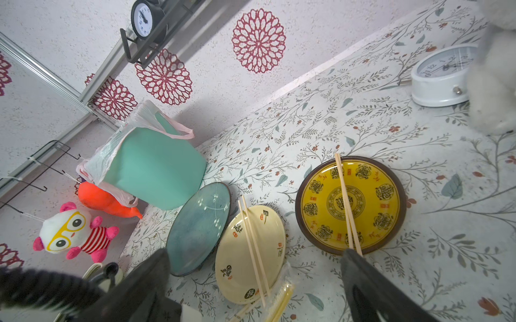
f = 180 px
Scanning the photo from its right edge to its left, does the centre come after or before the yellow plate at (377, 197)? After.
Which image half, right or left, should the arm drop a lid in so it is on the other side from the white clock at (438, 74)? Left.
Which side of the gripper, from the camera's view, would a correct description put the white clock at (438, 74) on, left or right? Right.
